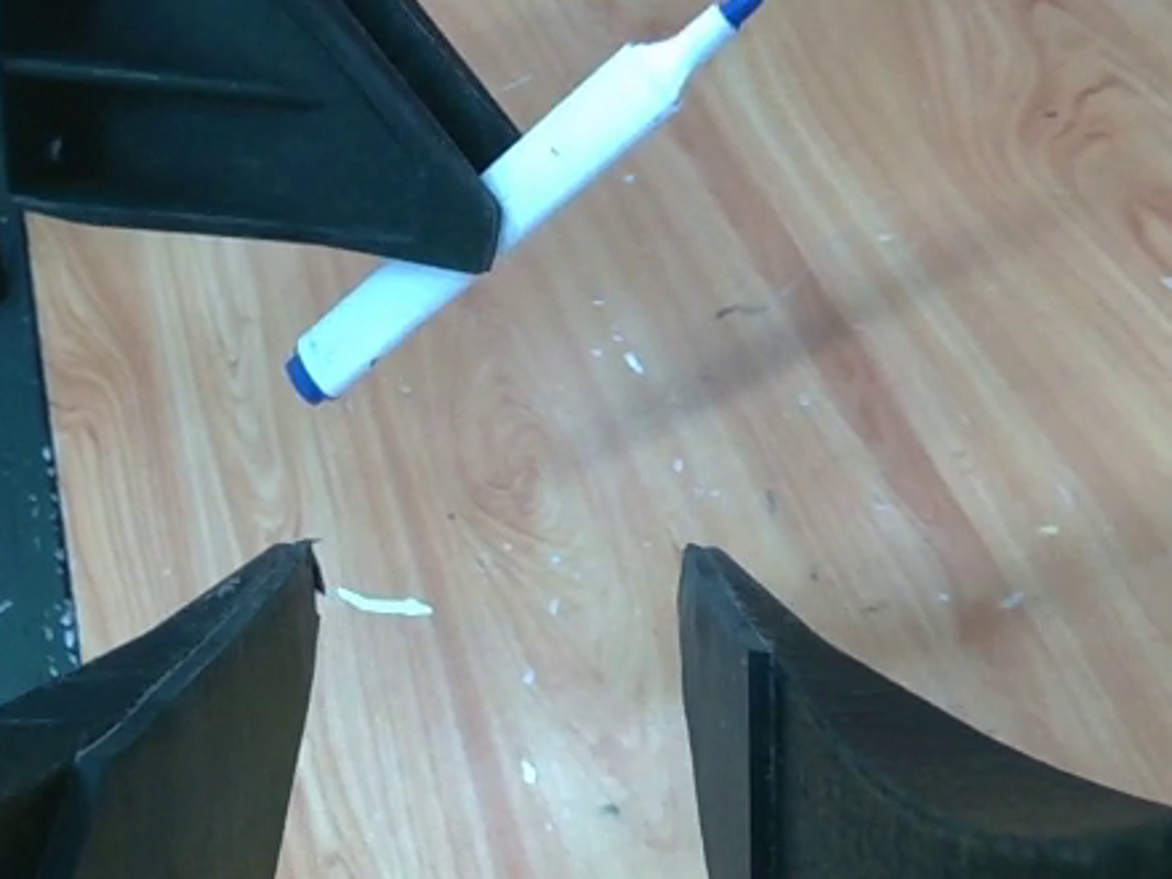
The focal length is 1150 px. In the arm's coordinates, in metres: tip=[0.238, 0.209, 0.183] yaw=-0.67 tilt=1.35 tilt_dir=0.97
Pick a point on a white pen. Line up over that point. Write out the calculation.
White pen: pixel (624, 97)
Where the gripper would land: (722, 791)
Error right in the picture ≈ 0.021 m, ignoring height (the point only appears left of the landing spot because of the viewpoint)
Error up in the picture ≈ 0.072 m
Picture right, in the arm's axes = (cos(yaw), sin(yaw)) = (cos(-0.67), sin(-0.67)) = (0.784, -0.621)
Picture up, in the arm's axes = (-sin(yaw), cos(yaw)) = (0.621, 0.784)
Move = error right · picture right + error up · picture up = 0.021 · (0.784, -0.621) + 0.072 · (0.621, 0.784) = (0.061, 0.043) m
Goal = tip + move = (0.238, 0.209) + (0.061, 0.043) = (0.299, 0.252) m
Distance to move = √(0.061² + 0.043²) = 0.075 m
Lined up before moving (within 0.02 m)? 0.075 ≥ 0.02, so no
